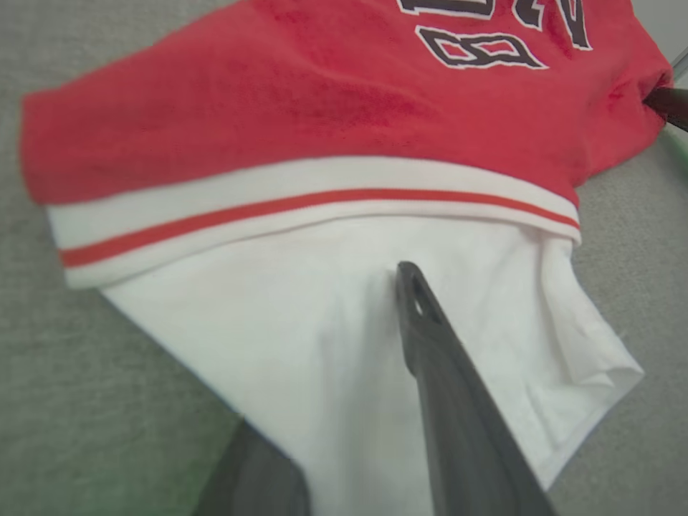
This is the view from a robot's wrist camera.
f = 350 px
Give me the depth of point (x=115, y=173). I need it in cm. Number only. 8.0
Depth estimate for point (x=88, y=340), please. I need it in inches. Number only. 3.3
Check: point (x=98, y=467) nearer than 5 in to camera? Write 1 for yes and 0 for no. 1
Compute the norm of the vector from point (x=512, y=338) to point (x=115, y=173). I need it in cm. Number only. 11.5
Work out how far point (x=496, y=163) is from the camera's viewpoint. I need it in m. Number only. 0.120
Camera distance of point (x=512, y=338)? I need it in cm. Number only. 10.7
